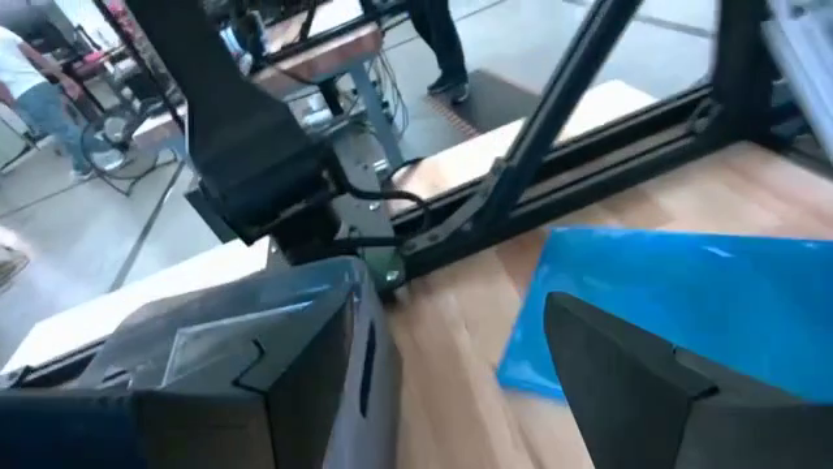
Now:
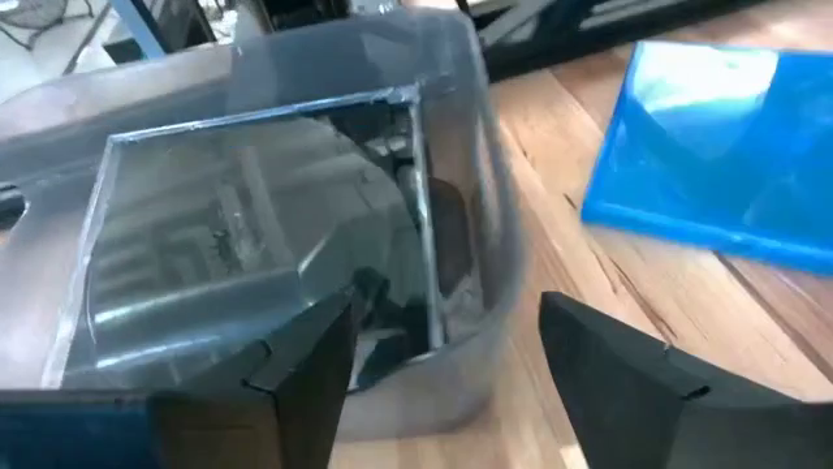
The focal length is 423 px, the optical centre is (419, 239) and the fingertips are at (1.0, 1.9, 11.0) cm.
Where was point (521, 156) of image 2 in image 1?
[462, 326]
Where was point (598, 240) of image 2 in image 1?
[507, 400]
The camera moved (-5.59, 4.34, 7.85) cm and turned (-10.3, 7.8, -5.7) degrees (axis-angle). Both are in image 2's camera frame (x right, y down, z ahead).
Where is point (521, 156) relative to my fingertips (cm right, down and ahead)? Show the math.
Same point in image 1: (462, 326)
Lens distortion: small
Corrected for the turn = (462, 326) rotated by (10.3, -7.8, 5.7) degrees = (399, 250)
Parallax in x = 399 - 521 = -122 px
Pixels from centre = 399 - 419 = -20 px
Depth = (focal length × move right - pixels from centre × move ahead) / parallax = (423 × (-5.59) - (-20) × 7.85) / (-122) = (-2364.57 - (-157)) / (-122) = -2207.57 / (-122) = 18.1 cm
Right of the camera = (x - centre x) × depth / focal length = (521 - 419) × 18.1 / 423 = 4.4 cm
Down from the camera = (y - centre y) × depth / focal length = (156 - 239) × 18.1 / 423 = -3.6 cm
Offset = (right, down, depth) - fingertips = (4.4, -3.6, 18.1) - (1.0, 1.9, 11.0) = (3.4, -5.5, 7.1) cm
Would the fingertips close on that exact spot? no
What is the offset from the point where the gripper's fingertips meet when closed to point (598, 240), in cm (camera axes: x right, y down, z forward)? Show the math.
Same point in image 1: (507, 400)
Lens distortion: small
Corrected for the turn = (507, 400) rotated by (10.3, -7.8, 5.7) degrees = (434, 320)
Parallax in x = 434 - 598 = -164 px
Pixels from centre = 434 - 419 = 15 px
Depth = (focal length × move right - pixels from centre × move ahead) / parallax = (423 × (-5.59) - 15 × 7.85) / (-164) = (-2364.57 - 117.75) / (-164) = -2482.32 / (-164) = 15.1 cm
Right of the camera = (x - centre x) × depth / focal length = (598 - 419) × 15.1 / 423 = 6.4 cm
Down from the camera = (y - centre y) × depth / focal length = (240 - 239) × 15.1 / 423 = 0.0 cm
Offset = (right, down, depth) - fingertips = (6.4, 0.0, 15.1) - (1.0, 1.9, 11.0) = (5.4, -1.9, 4.1) cm
Would the fingertips close on that exact spot? no
